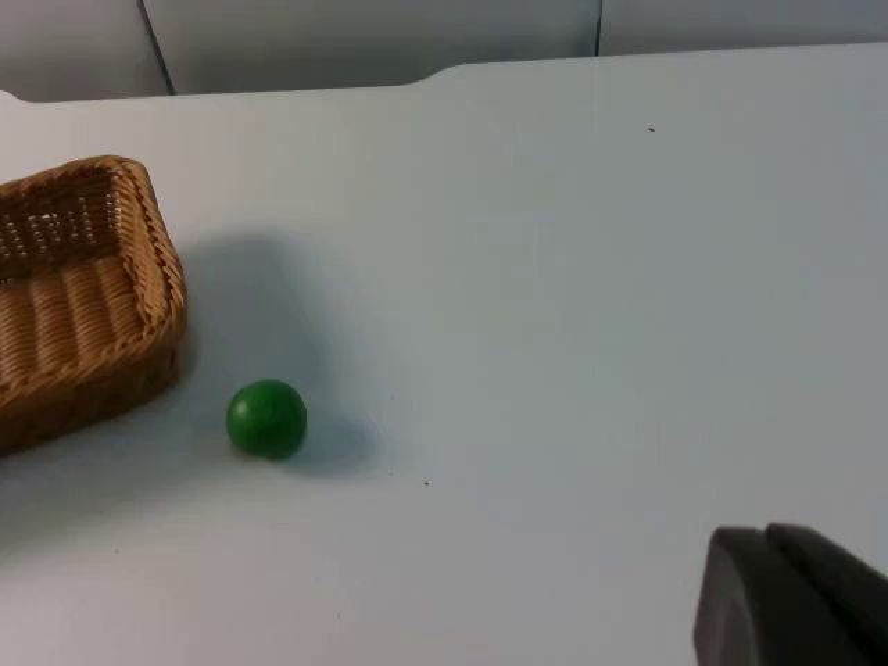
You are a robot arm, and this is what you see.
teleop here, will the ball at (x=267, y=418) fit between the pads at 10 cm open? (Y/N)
Y
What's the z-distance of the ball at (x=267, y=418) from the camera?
The depth is 45.7 cm.
